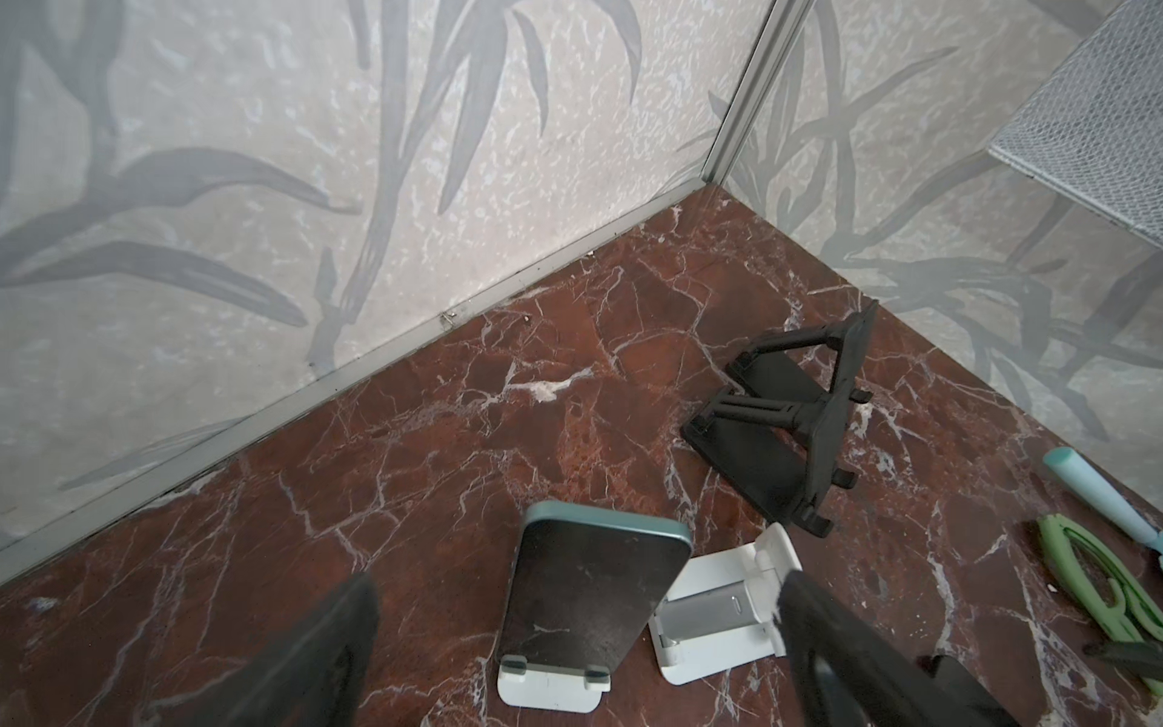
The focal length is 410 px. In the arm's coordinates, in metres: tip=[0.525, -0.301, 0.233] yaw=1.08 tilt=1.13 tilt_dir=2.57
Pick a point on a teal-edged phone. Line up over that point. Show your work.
Teal-edged phone: at (586, 622)
Spot straight below the gripper: (530, 648)
Offset right in the picture ≈ 0.025 m
Offset up in the picture ≈ 0.009 m
Picture right, in the arm's axes = (cos(yaw), sin(yaw)) = (cos(1.08), sin(1.08)) = (0.471, 0.882)
Picture up, in the arm's axes = (-sin(yaw), cos(yaw)) = (-0.882, 0.471)
Move = offset right · picture right + offset up · picture up = 0.025 · (0.471, 0.882) + 0.009 · (-0.882, 0.471) = (0.004, 0.026) m
Target = tip + move = (0.525, -0.301) + (0.004, 0.026) = (0.529, -0.275) m
Length of the move = √(0.004² + 0.026²) = 0.026 m
Lined up already (within 0.02 m)? 0.026 ≥ 0.02, so no
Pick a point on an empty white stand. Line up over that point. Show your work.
Empty white stand: at (710, 622)
Spot straight below the gripper: (530, 648)
Offset right in the picture ≈ 0.109 m
Offset up in the picture ≈ 0.014 m
Picture right, in the arm's axes = (cos(yaw), sin(yaw)) = (cos(1.08), sin(1.08)) = (0.471, 0.882)
Picture up, in the arm's axes = (-sin(yaw), cos(yaw)) = (-0.882, 0.471)
Move = offset right · picture right + offset up · picture up = 0.109 · (0.471, 0.882) + 0.014 · (-0.882, 0.471) = (0.039, 0.103) m
Target = tip + move = (0.525, -0.301) + (0.039, 0.103) = (0.564, -0.198) m
Length of the move = √(0.039² + 0.103²) = 0.110 m
Lined up already (within 0.02 m)? 0.110 ≥ 0.02, so no
